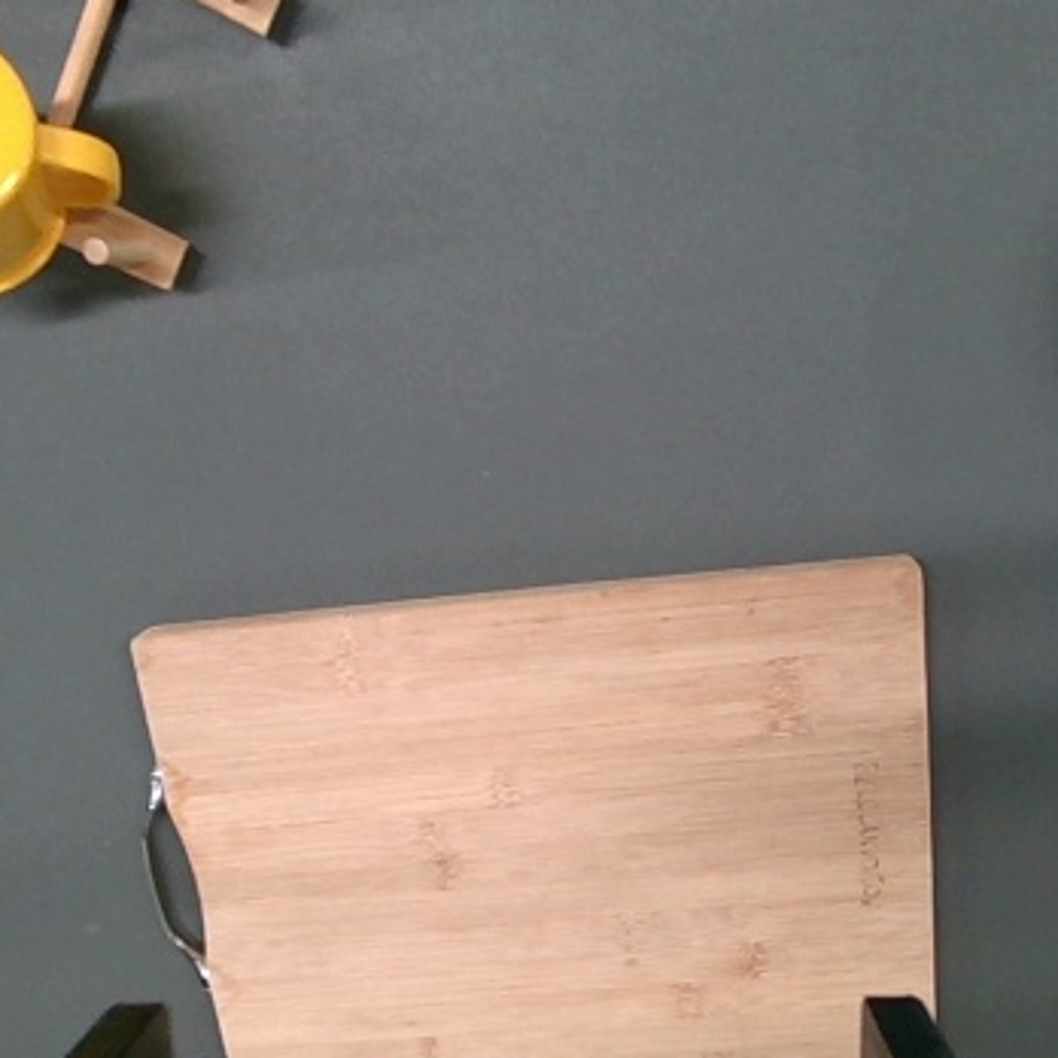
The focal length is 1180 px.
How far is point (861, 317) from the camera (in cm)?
46.2
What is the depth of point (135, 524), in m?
0.497
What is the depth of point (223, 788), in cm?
51.6
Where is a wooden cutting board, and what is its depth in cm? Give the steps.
Pixel: (563, 837)
Edges: (196, 874), (926, 809)
Span in pixels = √((926 - 196)² + (874 - 809)²) = 733 px
Physical span ≈ 32.4 cm
Distance from the camera = focal length · physical span / span in pixels = 1180 · 32.4 / 733 = 52.2 cm
